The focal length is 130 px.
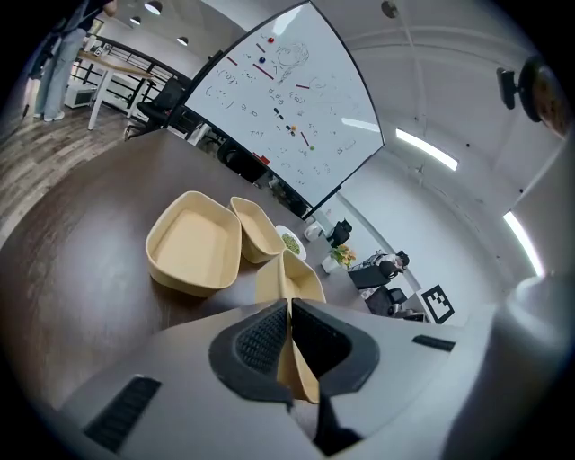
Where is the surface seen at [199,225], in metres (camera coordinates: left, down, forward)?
(0.162, -0.009, 0.227)

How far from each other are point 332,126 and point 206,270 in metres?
1.040

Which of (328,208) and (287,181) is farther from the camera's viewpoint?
(328,208)

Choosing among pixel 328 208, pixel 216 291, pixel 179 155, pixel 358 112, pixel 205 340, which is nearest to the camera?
pixel 205 340

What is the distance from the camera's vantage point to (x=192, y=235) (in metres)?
0.203

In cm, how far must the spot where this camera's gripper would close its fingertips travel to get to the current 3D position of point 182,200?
22.2

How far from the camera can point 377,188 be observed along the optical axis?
9.993ft

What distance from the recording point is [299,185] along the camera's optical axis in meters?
1.016

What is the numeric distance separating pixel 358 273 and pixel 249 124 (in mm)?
1554

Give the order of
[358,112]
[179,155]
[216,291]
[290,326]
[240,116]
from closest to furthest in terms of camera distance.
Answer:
[290,326] → [216,291] → [179,155] → [240,116] → [358,112]

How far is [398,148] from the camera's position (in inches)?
98.85

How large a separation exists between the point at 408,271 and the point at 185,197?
344.6cm

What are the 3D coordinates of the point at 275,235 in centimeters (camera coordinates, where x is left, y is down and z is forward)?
(2.9, 1.4, 36.0)

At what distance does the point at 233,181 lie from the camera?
49.0cm

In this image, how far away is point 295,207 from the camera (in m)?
3.840

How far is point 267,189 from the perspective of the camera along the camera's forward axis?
12.148 feet

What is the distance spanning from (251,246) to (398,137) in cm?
407.1

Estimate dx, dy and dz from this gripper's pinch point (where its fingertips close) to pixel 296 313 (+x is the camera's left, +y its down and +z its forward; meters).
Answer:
(0.000, 0.013, -0.012)

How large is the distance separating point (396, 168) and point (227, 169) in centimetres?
417.0

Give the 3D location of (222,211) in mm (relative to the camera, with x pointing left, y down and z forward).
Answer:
(126, -38, 252)

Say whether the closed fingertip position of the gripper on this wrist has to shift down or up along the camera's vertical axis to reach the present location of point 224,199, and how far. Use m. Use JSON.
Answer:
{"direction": "up", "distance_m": 0.144}

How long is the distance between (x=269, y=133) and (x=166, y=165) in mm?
624

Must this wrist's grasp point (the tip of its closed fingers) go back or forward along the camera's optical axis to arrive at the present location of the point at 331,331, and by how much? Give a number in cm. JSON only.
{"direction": "back", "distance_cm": 4.7}

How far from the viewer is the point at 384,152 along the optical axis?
3.053m

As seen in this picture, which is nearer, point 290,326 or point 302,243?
point 290,326

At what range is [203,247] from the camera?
20.6 centimetres

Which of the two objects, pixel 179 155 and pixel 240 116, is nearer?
pixel 179 155
